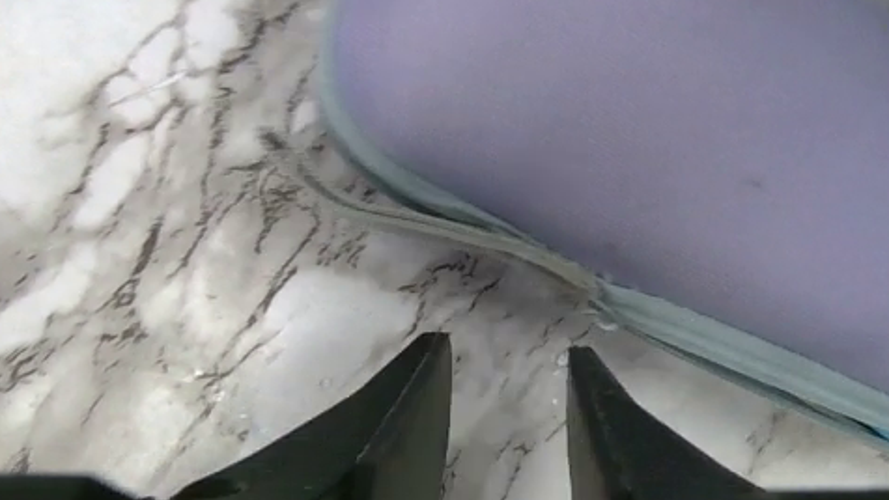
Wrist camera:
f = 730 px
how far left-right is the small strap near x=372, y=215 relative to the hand left: 3.1 cm
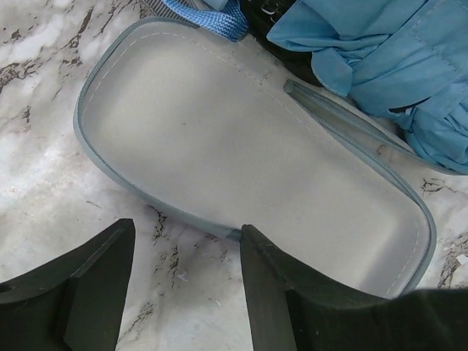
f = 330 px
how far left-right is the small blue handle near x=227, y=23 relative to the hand right: 1.8 cm
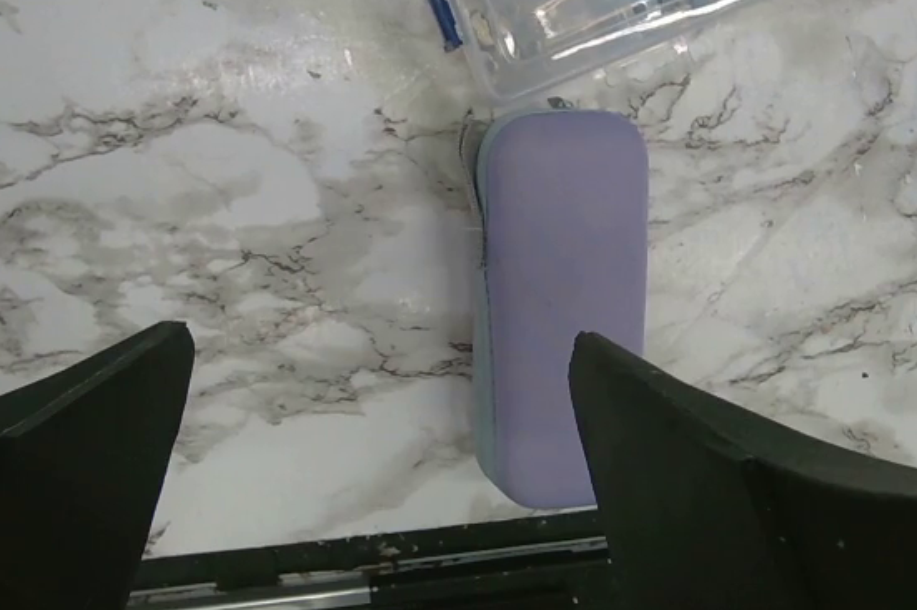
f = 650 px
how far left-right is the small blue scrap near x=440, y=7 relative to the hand right: 2.3 cm
